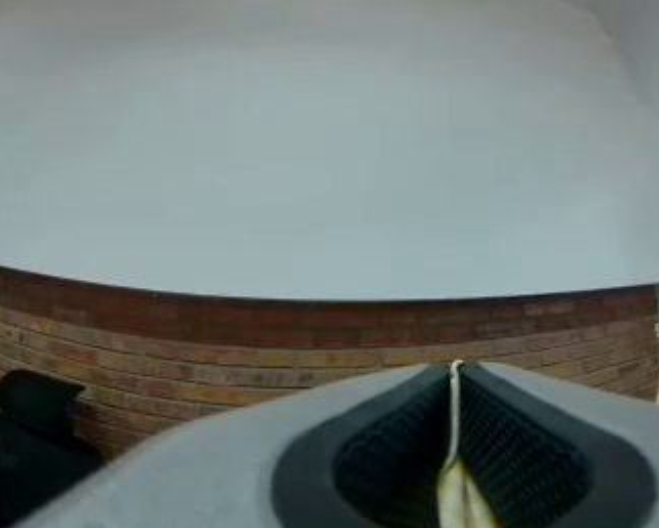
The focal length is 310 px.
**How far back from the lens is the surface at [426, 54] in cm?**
Measured from the camera, the surface at [426, 54] is 97.4 cm away.

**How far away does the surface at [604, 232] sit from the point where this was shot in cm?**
The photo places the surface at [604, 232] at a depth of 80.6 cm.

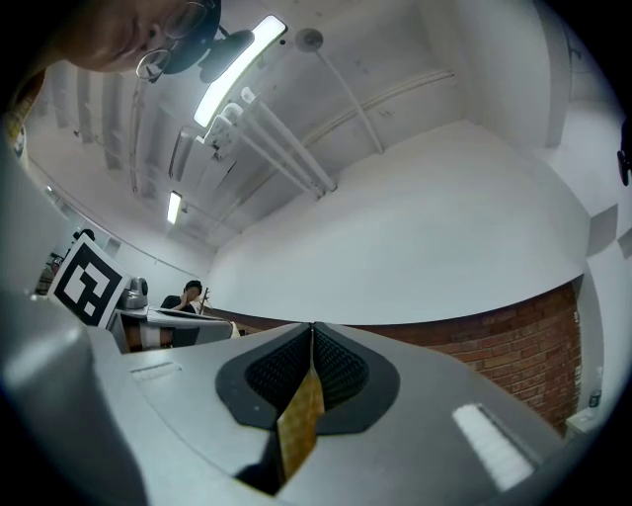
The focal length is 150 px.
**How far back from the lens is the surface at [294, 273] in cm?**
Measured from the camera, the surface at [294, 273] is 140.5 cm away.

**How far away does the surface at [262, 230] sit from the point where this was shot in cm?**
The photo places the surface at [262, 230] at a depth of 232.9 cm.

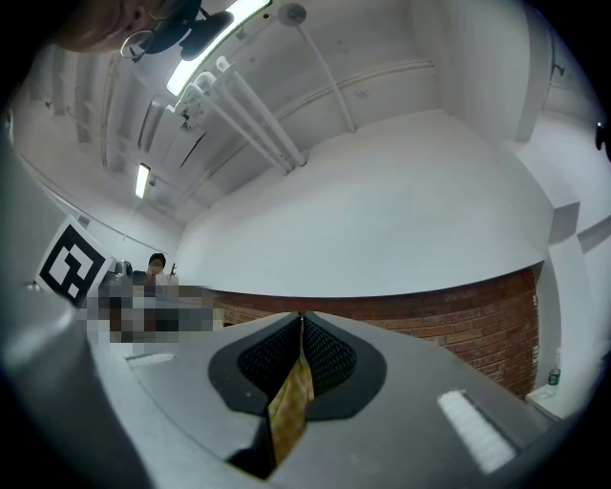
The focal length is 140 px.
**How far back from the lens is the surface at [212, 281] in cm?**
Measured from the camera, the surface at [212, 281] is 155.9 cm away.

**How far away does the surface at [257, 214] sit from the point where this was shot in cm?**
The photo places the surface at [257, 214] at a depth of 156.4 cm.

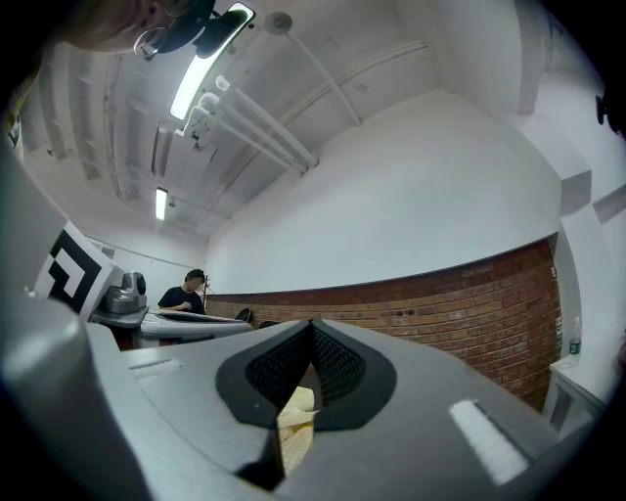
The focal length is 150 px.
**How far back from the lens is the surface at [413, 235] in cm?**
Measured from the camera, the surface at [413, 235] is 80.6 cm away.

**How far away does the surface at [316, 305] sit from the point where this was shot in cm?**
The photo places the surface at [316, 305] at a depth of 123.2 cm.

